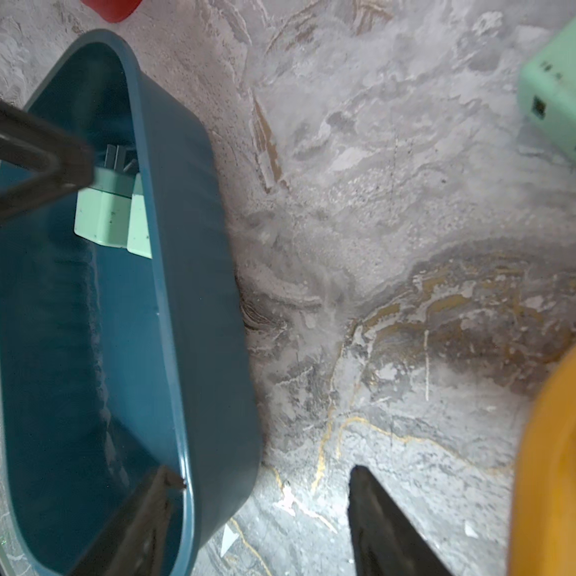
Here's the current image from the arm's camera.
Q: Say someone nudges the blue tray located at (127, 389) straight away from the middle of the picture. Would it slide right or left?
A: left
Q: If I pad the canvas so the blue tray located at (127, 389) ends up centred, which side needs the extra padding, right or left?
A: left
